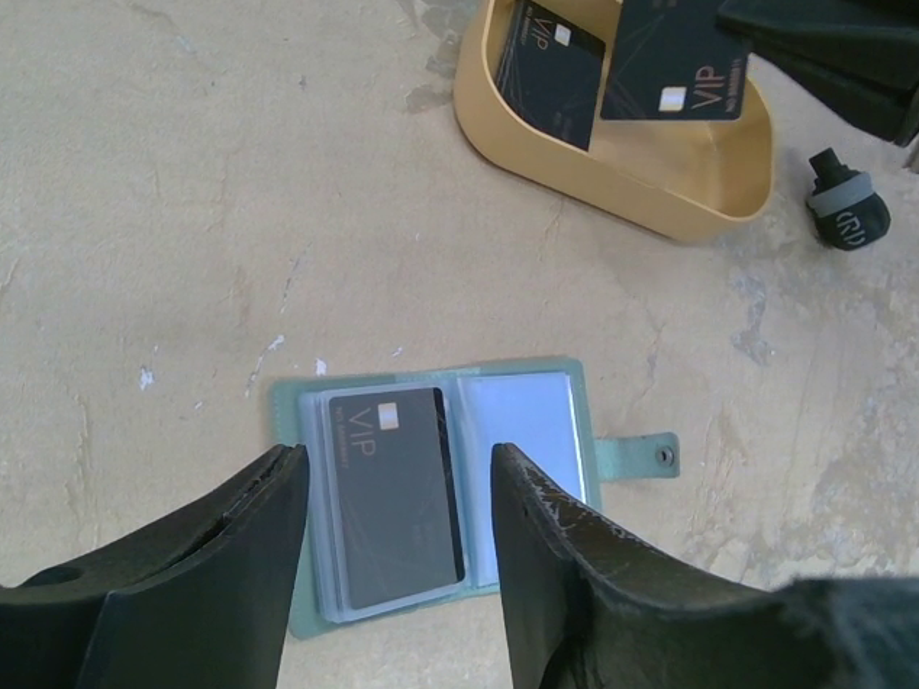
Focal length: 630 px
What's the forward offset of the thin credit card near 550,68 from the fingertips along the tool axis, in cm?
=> 24.6 centimetres
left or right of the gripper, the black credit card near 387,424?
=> left
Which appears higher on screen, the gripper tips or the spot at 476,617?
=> the gripper tips
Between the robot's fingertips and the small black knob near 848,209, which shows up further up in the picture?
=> the small black knob near 848,209
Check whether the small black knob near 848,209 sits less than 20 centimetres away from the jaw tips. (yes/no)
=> no
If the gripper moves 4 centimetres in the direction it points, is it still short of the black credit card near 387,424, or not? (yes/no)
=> yes
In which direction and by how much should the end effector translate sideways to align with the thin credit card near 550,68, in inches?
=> 2.8 inches to the right
